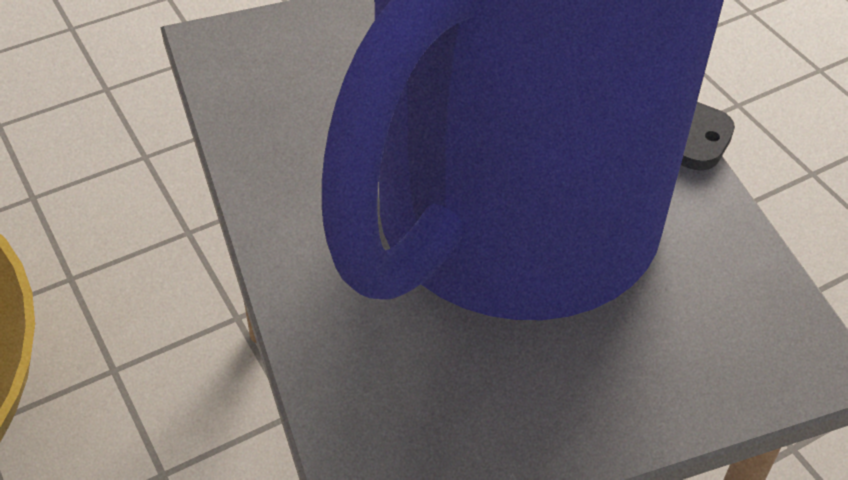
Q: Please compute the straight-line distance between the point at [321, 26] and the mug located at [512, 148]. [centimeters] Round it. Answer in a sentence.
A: The estimated distance from the mug located at [512, 148] to the point at [321, 26] is 13 cm.
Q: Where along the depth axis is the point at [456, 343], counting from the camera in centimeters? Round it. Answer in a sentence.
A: The point at [456, 343] appears at a camera distance of 26 cm.
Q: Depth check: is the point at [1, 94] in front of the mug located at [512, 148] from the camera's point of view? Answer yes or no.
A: no
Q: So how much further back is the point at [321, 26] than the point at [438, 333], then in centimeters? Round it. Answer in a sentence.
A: With the point at [438, 333] set to zero depth, the point at [321, 26] sits at 7 cm.
